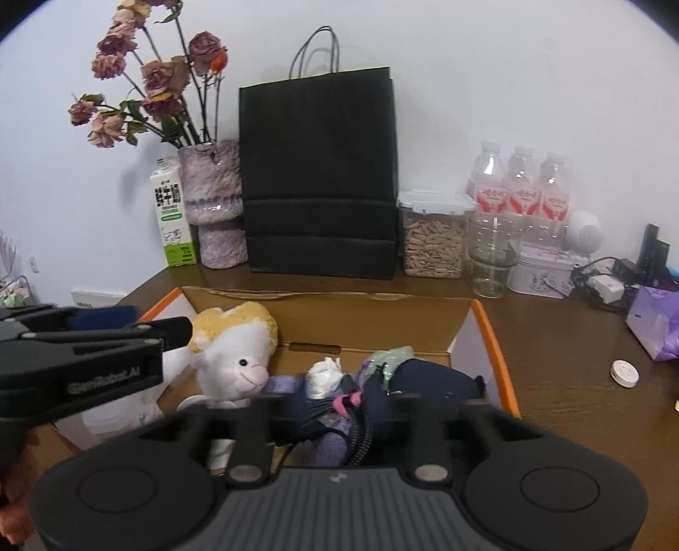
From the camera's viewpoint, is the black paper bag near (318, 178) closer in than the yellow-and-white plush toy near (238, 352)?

nope

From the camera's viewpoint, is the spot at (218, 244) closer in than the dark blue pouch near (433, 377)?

nope

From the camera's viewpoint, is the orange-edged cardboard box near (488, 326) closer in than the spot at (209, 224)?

yep

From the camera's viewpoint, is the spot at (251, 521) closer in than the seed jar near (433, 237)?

yep

